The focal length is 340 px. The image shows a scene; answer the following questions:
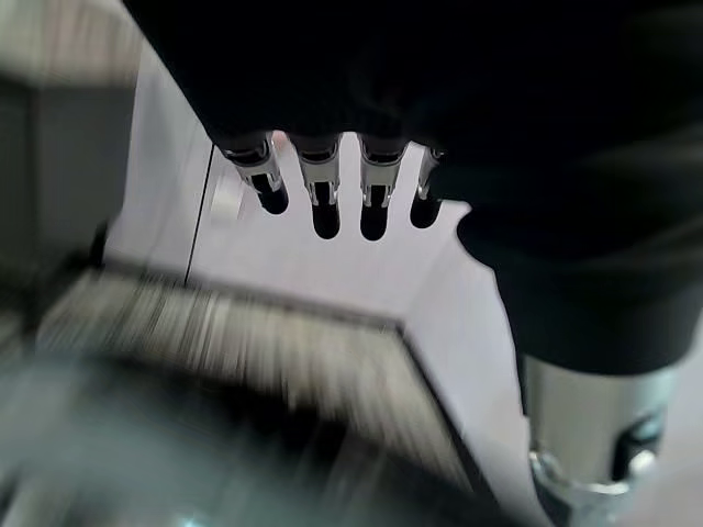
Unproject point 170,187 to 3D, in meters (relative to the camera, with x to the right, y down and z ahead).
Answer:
(-0.449, -0.231, 0.815)

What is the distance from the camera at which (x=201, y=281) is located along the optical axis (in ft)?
3.079

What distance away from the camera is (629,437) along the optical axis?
11.0 cm

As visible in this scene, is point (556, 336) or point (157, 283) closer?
point (556, 336)

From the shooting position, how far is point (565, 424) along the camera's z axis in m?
0.120

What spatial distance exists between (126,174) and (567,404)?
3.051ft

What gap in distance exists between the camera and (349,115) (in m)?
0.088

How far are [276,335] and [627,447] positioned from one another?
0.796 meters

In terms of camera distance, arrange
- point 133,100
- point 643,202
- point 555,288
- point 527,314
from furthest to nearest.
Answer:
point 133,100, point 527,314, point 555,288, point 643,202

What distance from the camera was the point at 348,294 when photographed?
41.03 inches

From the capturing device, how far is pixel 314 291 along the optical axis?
102.0 cm

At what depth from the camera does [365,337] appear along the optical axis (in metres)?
0.969

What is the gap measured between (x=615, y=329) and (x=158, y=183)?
0.933m

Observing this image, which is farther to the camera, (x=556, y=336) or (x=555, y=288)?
(x=556, y=336)

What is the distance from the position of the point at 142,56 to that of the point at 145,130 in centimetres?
14.0

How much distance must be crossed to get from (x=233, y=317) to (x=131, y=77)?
54.2 cm

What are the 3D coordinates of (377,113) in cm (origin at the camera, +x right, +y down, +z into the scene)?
(0.4, -3.9, 7.8)

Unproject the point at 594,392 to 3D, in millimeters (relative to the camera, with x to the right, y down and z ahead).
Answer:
(73, 34, 107)

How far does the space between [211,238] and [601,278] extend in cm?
94.1

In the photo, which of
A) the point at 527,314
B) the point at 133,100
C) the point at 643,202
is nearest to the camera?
the point at 643,202

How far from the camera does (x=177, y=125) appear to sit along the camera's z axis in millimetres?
757

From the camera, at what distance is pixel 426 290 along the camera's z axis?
3.475 ft

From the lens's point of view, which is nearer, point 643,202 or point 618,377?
point 643,202
